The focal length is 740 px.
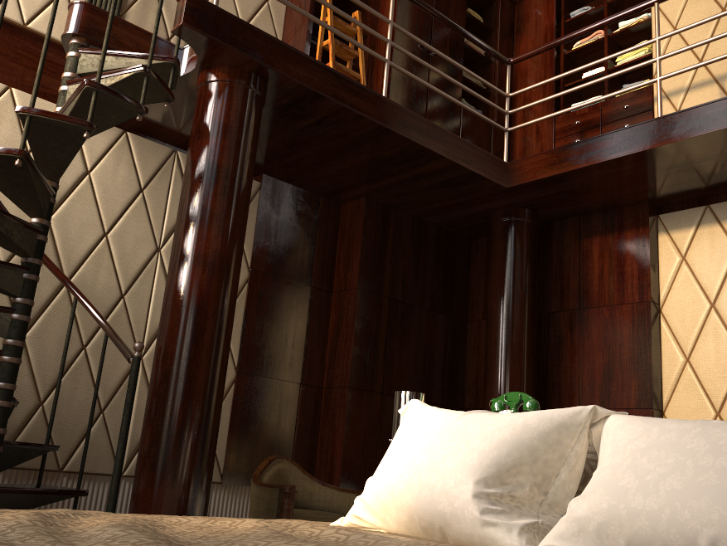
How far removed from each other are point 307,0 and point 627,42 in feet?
7.61

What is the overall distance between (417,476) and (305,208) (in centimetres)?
338

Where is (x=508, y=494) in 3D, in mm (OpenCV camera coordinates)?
(259, 396, 1330)

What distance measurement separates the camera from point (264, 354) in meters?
4.31

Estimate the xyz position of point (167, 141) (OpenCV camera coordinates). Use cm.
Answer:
(-111, -75, 414)

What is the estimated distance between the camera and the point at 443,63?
5.15m

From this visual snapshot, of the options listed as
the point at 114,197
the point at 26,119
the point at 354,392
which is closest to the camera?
the point at 26,119

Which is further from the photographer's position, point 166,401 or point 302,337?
point 302,337

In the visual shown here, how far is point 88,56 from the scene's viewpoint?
317cm

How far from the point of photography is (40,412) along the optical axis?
3417 mm

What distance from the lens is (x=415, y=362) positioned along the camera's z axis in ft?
15.8

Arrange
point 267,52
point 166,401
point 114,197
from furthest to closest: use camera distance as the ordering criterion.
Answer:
1. point 114,197
2. point 267,52
3. point 166,401

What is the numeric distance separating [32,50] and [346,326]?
91.5 inches

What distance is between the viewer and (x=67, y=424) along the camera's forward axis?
349cm

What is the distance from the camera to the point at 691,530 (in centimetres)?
101

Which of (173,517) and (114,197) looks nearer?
(173,517)

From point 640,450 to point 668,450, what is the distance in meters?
0.05

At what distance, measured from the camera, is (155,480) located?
2833mm

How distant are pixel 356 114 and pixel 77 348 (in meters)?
1.79

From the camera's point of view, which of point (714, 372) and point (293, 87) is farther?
point (714, 372)

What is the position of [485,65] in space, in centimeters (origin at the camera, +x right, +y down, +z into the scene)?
(94, -161, 568)

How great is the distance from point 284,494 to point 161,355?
2.83 ft

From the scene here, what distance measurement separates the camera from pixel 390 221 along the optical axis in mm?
4840
